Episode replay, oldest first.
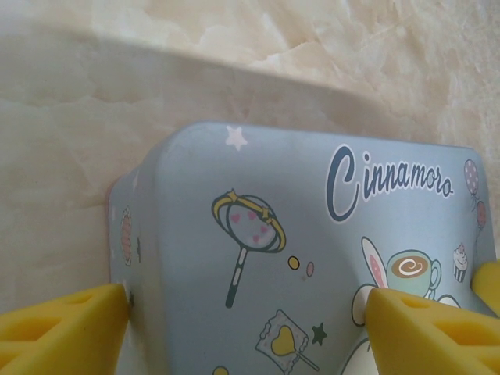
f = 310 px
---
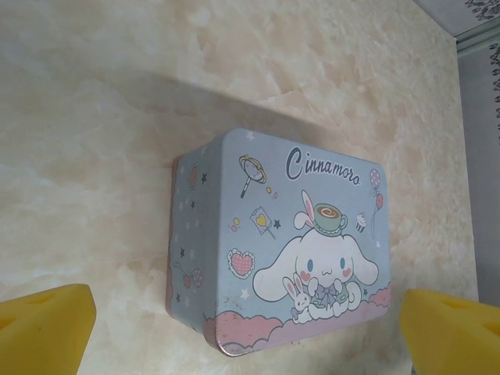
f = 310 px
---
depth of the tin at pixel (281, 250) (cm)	19.2
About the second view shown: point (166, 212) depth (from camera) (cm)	22.9
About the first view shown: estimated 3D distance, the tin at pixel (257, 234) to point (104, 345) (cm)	5.1
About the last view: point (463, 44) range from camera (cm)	68.2
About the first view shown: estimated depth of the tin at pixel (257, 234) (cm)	7.3
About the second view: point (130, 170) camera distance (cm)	21.6
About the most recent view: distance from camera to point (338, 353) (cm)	32.4
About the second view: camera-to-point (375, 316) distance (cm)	24.4
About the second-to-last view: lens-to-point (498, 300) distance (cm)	12.3
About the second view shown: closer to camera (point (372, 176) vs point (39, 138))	point (39, 138)
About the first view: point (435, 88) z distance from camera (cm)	30.5
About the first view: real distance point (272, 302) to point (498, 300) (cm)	11.0
